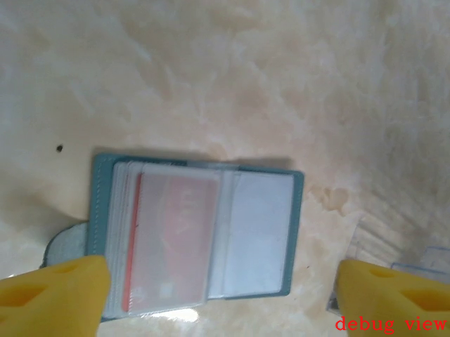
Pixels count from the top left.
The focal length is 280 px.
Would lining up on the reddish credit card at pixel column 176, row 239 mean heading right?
no
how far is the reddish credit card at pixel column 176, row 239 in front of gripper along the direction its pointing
~7.3 cm
